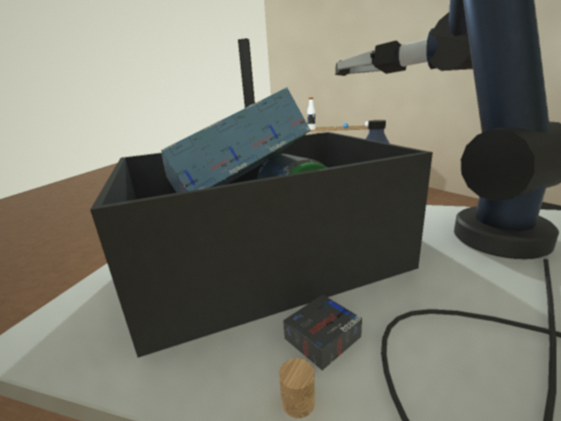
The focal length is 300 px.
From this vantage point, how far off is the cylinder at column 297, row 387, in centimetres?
about 23.9 centimeters

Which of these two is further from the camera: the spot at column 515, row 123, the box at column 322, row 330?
the spot at column 515, row 123

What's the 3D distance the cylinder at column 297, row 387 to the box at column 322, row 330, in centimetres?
about 7.4 centimeters

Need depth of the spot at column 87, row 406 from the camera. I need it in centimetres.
about 27.6 centimeters

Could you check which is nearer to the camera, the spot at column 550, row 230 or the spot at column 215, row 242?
the spot at column 215, row 242

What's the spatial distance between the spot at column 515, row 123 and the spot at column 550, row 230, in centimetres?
about 17.1 centimeters

